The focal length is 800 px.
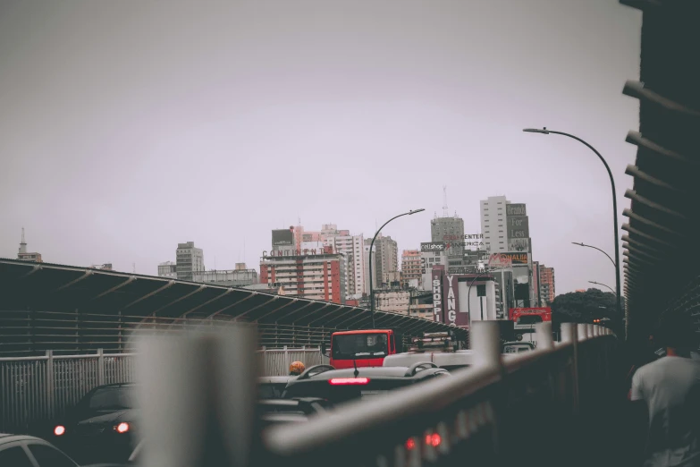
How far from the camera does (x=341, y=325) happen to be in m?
40.2

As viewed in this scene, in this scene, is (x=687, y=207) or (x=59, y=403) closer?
(x=687, y=207)

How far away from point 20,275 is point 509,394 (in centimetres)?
1387

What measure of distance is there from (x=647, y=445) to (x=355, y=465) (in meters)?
4.84

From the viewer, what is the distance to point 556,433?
22.8 ft

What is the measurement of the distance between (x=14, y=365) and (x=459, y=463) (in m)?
15.1

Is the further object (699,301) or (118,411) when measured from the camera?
(699,301)

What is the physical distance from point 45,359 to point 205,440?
57.9 ft

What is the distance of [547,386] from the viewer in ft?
21.7

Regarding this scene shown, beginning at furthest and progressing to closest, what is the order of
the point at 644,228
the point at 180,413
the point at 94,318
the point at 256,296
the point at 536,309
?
1. the point at 536,309
2. the point at 256,296
3. the point at 94,318
4. the point at 644,228
5. the point at 180,413

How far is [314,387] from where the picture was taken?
274 inches

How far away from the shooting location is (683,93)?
29.6ft

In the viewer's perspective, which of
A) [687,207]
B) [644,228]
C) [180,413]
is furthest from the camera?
[644,228]

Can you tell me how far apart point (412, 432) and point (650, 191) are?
1197 cm

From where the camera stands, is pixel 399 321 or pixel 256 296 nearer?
pixel 256 296

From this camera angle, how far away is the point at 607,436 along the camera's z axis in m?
10.8

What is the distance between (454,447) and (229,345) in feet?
7.34

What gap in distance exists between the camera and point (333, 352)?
25.5m

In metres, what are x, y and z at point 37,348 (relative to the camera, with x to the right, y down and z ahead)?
(-7.60, 2.79, 19.45)

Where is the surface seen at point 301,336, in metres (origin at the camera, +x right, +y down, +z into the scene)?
(-2.18, 4.67, 36.22)

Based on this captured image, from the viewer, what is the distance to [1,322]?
17.2 m

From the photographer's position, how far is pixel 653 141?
36.0 feet

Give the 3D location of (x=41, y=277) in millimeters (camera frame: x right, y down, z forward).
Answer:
(-6569, 942, 17062)
